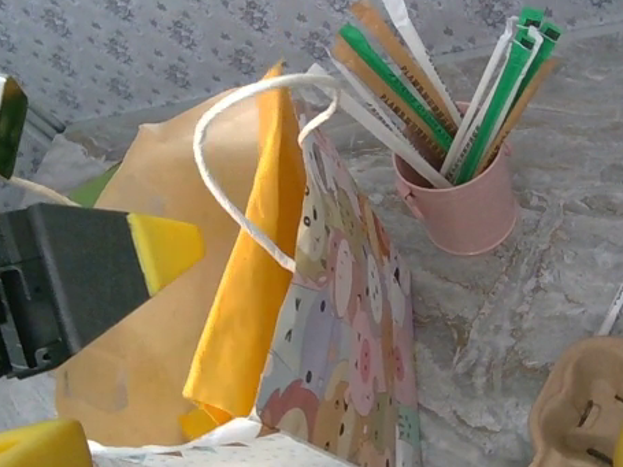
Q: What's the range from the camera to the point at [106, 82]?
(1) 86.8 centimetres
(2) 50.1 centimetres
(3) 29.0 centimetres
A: 1
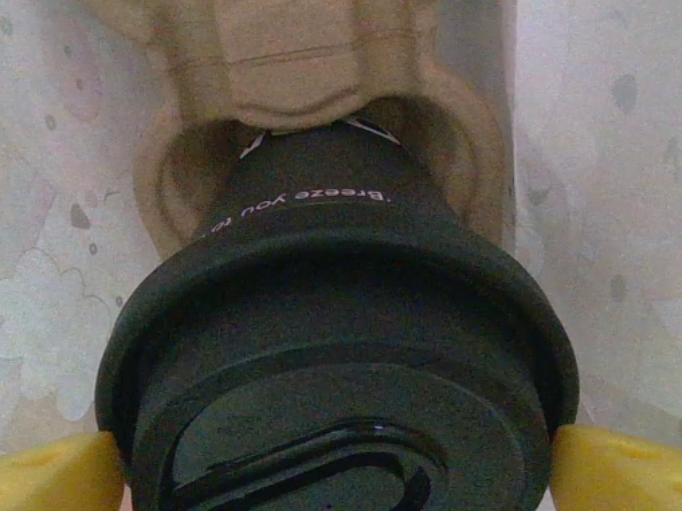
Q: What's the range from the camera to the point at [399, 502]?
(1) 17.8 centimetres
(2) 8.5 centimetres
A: 2
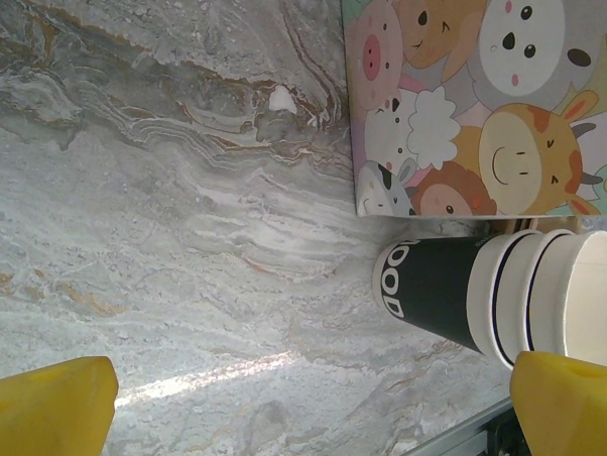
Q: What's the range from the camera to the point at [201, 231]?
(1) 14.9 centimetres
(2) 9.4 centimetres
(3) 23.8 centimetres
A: 3
